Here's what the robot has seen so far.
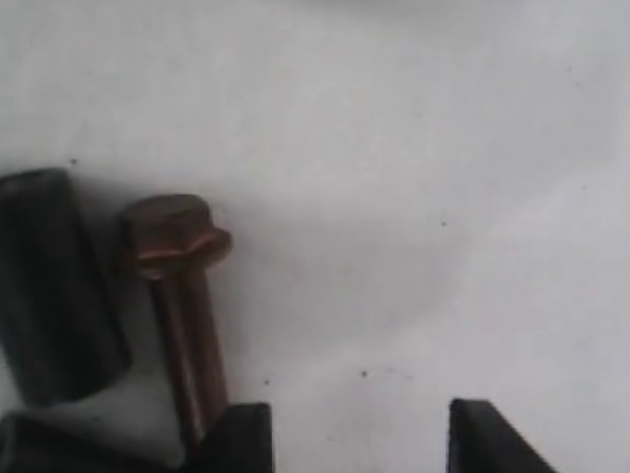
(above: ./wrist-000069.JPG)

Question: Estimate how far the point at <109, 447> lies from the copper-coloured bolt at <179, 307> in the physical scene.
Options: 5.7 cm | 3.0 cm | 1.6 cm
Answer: 3.0 cm

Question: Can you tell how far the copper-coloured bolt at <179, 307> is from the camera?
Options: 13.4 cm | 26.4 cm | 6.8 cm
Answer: 13.4 cm

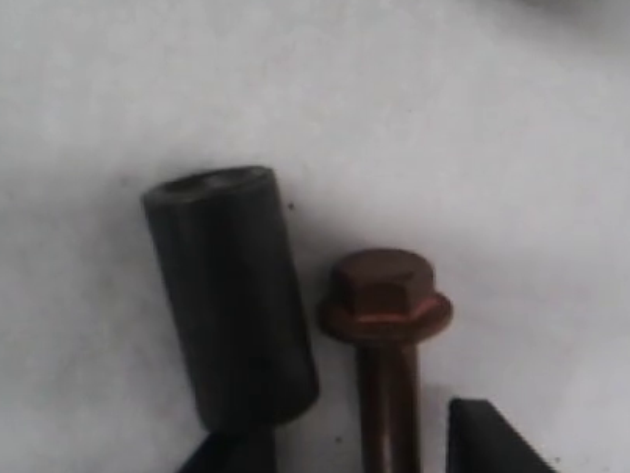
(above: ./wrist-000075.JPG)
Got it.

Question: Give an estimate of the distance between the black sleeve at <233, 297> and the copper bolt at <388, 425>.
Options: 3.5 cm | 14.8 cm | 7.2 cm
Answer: 3.5 cm

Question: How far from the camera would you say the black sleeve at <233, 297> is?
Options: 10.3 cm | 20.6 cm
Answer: 10.3 cm

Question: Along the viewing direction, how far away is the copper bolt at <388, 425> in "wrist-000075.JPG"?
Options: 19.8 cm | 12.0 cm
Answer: 12.0 cm

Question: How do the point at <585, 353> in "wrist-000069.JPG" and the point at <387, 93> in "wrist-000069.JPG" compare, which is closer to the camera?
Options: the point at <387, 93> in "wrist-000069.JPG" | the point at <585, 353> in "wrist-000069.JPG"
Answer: the point at <387, 93> in "wrist-000069.JPG"

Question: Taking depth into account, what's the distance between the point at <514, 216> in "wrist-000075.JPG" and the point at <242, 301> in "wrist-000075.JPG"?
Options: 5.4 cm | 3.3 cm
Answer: 5.4 cm

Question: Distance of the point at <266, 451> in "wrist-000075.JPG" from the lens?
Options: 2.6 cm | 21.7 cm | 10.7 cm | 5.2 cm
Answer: 10.7 cm

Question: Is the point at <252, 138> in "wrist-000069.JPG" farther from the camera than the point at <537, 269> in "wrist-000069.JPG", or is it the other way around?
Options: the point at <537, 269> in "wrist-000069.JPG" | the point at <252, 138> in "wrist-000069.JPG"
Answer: the point at <537, 269> in "wrist-000069.JPG"

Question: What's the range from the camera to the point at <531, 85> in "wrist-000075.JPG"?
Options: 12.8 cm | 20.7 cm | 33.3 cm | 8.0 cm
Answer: 12.8 cm

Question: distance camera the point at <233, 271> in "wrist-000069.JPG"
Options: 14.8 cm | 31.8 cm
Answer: 14.8 cm

